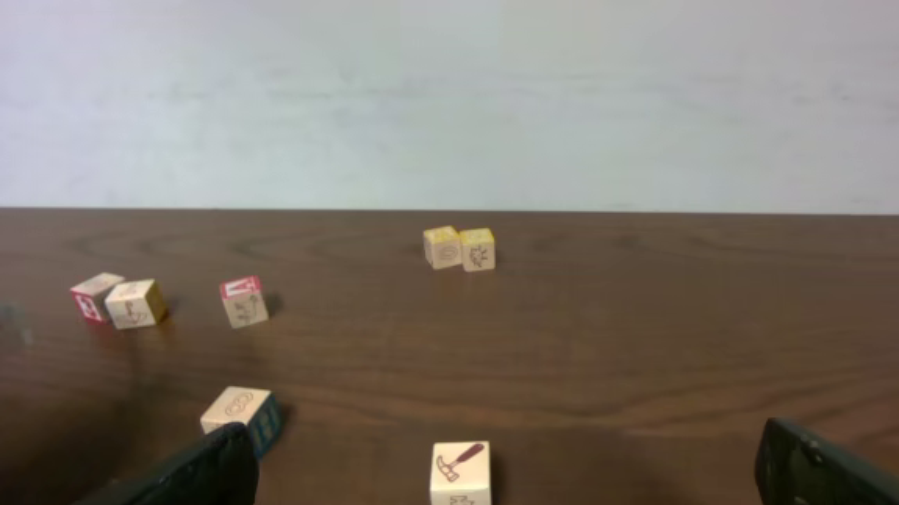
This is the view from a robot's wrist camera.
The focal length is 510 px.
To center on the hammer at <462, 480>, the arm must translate left.
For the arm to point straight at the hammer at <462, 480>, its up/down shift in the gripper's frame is 5 inches down.
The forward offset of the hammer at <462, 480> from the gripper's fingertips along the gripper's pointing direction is 5 inches.
